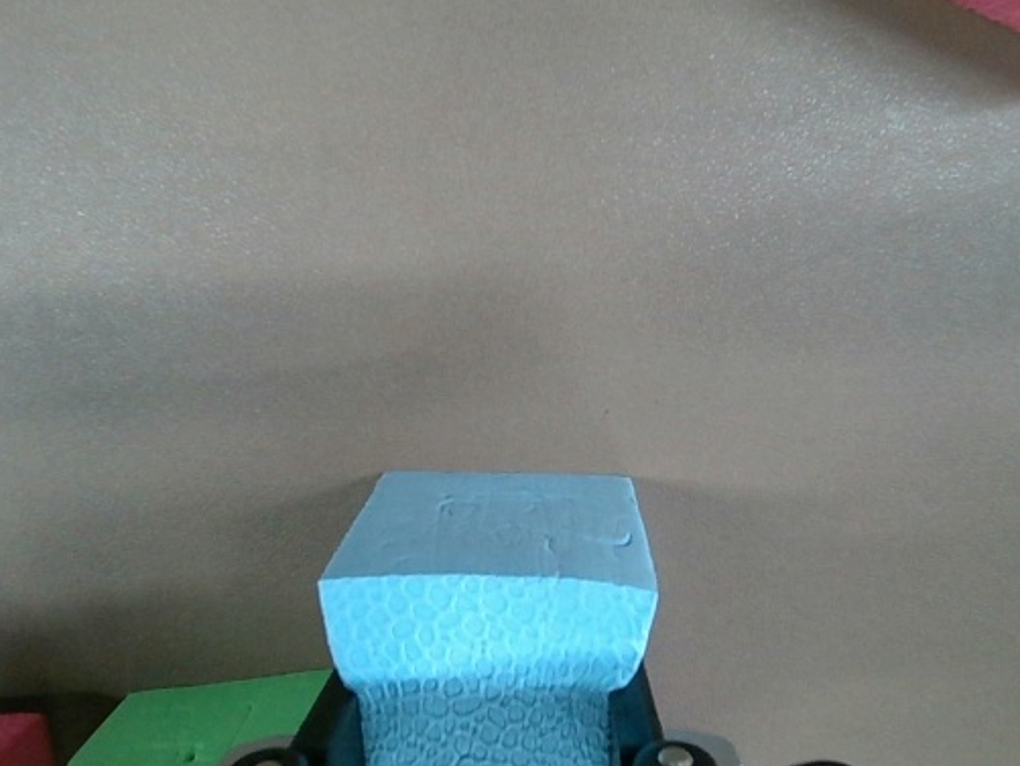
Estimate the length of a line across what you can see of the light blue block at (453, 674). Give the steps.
True span ≈ 5.1 cm
Edge pixels: (338, 674), (636, 674)
Span in the image = 636 - 338 = 298 px
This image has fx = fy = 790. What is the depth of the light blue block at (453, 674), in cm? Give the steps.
Depth = focal length × true span / span in the image = 790 × 5.1 / 298 = 13.5 cm
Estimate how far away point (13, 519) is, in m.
0.195
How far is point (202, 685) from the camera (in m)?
0.204
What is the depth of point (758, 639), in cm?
20.1
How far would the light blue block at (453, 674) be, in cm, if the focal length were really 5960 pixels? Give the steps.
Depth = focal length × true span / span in the image = 5960 × 5.1 / 298 = 102.0 cm
